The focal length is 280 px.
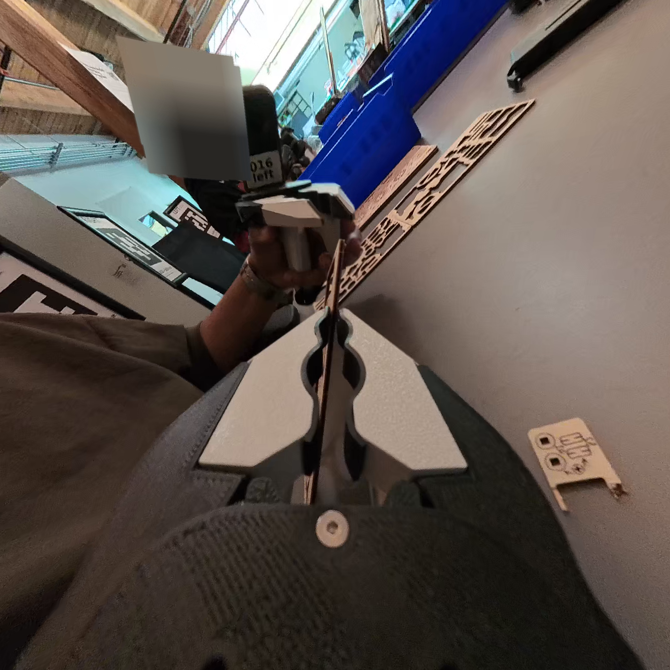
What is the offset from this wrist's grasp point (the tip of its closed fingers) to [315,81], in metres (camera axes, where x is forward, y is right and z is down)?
(4.567, -0.325, -4.248)

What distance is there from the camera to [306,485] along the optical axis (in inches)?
7.84

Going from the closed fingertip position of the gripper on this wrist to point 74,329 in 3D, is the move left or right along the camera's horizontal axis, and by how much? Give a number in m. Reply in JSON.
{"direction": "left", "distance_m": 0.308}

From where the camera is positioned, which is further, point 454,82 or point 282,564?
point 454,82

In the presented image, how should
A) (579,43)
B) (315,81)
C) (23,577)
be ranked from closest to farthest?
(23,577) → (579,43) → (315,81)

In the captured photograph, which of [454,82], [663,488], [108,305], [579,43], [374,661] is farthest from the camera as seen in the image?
[108,305]

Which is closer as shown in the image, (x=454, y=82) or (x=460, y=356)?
(x=460, y=356)

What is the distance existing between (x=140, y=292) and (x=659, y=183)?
4.087 m

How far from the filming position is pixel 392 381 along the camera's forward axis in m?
0.088

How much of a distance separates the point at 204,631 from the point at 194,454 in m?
0.034

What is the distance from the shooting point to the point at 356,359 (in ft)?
0.325

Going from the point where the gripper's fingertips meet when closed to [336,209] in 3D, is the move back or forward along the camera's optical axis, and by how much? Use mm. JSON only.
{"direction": "forward", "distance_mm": 50}

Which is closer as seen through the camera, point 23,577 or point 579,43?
point 23,577

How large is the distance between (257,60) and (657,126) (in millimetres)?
6553

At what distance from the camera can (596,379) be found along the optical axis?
4.95 inches

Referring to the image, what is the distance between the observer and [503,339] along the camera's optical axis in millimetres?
169

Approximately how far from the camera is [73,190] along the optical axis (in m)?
3.418

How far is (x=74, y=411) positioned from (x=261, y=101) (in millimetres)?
328

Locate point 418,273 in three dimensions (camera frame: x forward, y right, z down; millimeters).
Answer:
(273, 82, -59)

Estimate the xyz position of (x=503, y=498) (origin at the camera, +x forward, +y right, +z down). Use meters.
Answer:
(0.058, 0.035, 0.034)

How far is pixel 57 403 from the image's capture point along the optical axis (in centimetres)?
25.5

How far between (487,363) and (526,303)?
45 mm

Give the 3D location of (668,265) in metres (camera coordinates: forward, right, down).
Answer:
(0.129, 0.153, -0.032)

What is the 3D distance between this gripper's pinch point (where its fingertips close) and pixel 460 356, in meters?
0.093

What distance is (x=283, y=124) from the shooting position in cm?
489.5

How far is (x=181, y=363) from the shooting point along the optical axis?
379 mm

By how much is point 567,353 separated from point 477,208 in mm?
179
